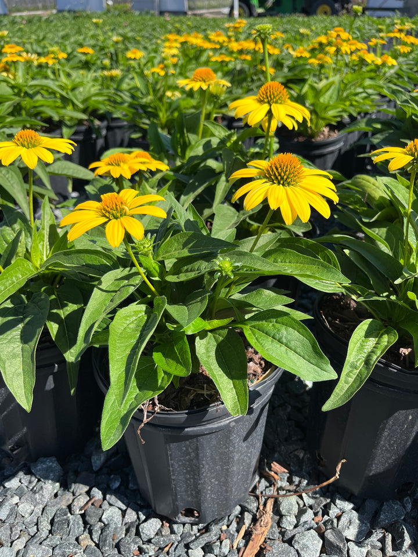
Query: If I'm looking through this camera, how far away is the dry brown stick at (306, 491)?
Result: About 64.4 centimetres
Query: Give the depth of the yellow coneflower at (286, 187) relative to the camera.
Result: About 51.4 centimetres
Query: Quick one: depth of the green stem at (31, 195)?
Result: About 60.1 centimetres
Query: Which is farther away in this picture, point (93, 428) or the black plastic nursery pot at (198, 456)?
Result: Point (93, 428)
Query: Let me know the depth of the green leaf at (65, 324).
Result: About 59.2 centimetres
